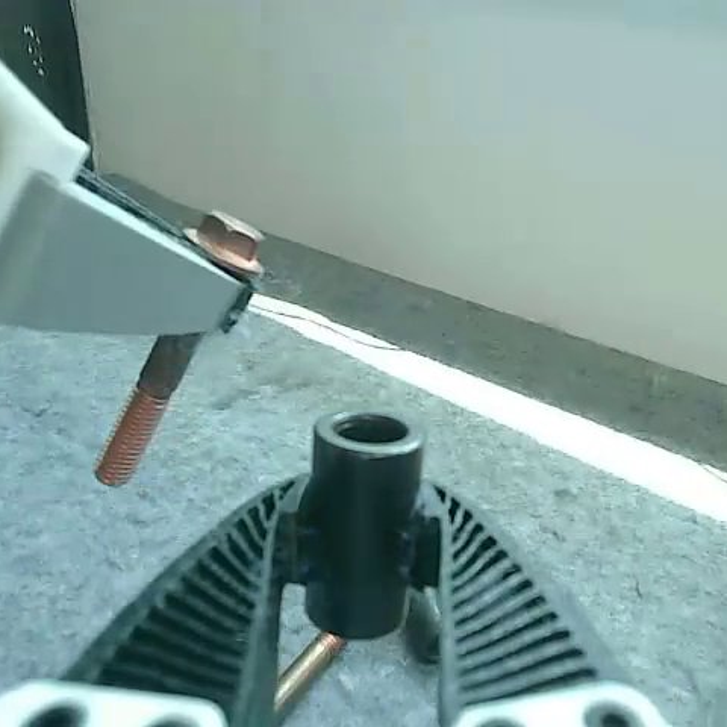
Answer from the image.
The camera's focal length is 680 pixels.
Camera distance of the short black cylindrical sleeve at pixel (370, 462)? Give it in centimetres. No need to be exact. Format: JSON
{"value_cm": 10}

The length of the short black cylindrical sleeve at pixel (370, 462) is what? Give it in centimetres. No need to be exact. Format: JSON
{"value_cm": 4}

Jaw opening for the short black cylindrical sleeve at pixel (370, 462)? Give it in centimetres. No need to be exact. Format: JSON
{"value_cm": 2}

